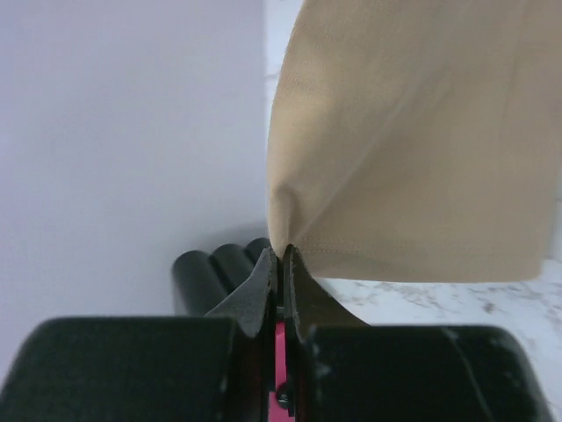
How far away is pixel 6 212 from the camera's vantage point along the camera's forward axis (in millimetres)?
438

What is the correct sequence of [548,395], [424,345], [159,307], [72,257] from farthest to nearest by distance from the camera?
1. [159,307]
2. [72,257]
3. [548,395]
4. [424,345]

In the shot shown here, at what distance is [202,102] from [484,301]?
1.481 ft

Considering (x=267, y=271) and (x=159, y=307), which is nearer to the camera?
(x=267, y=271)

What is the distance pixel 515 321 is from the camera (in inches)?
9.94

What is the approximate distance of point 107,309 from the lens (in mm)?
537

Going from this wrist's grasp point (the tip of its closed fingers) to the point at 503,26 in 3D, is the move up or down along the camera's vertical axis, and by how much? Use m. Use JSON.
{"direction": "up", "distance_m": 0.132}

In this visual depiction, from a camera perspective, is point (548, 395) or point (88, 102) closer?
point (548, 395)

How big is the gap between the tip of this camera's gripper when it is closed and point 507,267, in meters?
0.175

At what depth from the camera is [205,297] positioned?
17.97 inches

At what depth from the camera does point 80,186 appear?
0.473 meters

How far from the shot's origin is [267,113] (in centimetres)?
58.4

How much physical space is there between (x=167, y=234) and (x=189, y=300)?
135 millimetres

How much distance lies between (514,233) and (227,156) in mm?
437

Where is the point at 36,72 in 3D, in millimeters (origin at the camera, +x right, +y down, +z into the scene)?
(-305, -171, 416)

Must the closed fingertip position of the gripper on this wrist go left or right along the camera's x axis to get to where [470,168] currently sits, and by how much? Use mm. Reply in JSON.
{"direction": "right", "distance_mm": 122}

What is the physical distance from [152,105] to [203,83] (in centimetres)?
8.4

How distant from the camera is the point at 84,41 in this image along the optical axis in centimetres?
43.1

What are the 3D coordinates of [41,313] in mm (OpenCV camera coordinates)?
(-352, 145, 490)

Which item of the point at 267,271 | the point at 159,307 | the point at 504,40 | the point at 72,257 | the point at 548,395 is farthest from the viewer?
the point at 159,307

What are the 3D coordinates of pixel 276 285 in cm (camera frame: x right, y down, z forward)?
(-0.3, 2.2, 10.3)

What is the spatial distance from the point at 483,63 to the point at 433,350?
0.779 feet

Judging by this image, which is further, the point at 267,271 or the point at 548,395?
the point at 548,395

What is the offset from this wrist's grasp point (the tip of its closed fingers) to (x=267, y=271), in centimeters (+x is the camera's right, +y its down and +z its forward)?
(-0.4, 0.1, -3.6)

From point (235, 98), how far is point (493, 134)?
415 millimetres

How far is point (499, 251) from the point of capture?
23.0 cm

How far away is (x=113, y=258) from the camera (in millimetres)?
522
